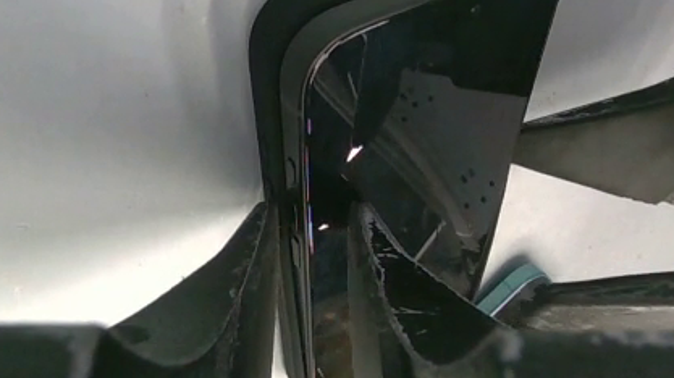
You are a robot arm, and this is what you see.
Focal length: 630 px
Seen from the wrist camera, the black phone at (395, 62) is offset from the fingertips by 2 cm to the right.
From the viewpoint of this photo, the black phone at (395, 62) is 13 cm away.
